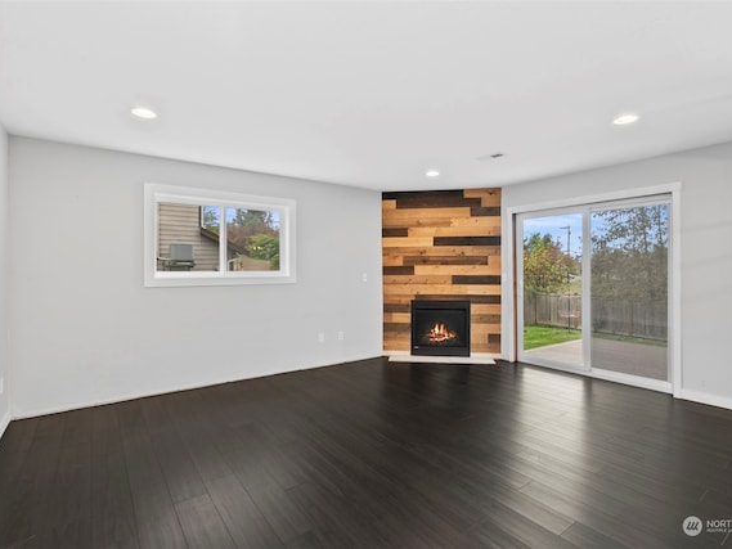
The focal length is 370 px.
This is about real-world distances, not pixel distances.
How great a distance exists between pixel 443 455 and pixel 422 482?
37 cm

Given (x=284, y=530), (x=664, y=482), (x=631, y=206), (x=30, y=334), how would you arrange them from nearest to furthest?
(x=284, y=530) → (x=664, y=482) → (x=30, y=334) → (x=631, y=206)

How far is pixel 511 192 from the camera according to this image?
5.22 meters

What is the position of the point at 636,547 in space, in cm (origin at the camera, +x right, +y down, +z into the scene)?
(124, 125, 170)

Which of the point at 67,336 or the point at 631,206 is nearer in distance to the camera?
the point at 67,336

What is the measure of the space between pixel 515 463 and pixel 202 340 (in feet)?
10.8

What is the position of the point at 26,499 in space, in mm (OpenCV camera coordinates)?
(-1929, 1278, 2108)

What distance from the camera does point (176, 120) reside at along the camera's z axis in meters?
2.91

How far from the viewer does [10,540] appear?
5.86ft

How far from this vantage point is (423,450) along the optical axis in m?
2.64

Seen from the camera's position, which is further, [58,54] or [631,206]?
[631,206]

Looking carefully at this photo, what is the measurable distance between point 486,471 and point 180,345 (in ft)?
10.6

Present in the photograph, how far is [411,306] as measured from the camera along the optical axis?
5561 mm

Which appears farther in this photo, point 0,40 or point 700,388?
point 700,388

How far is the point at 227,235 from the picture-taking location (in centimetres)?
441

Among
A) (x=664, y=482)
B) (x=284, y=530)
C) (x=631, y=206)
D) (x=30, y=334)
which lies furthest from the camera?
(x=631, y=206)

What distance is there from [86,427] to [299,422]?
1738mm

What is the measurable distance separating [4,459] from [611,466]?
408 cm

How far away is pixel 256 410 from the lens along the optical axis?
3.41 meters

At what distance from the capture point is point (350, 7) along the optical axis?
5.45 ft

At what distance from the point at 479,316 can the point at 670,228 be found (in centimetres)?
244

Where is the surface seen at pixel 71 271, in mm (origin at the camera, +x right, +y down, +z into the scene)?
(-2717, -25, 3422)

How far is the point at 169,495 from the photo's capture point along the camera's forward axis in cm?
214
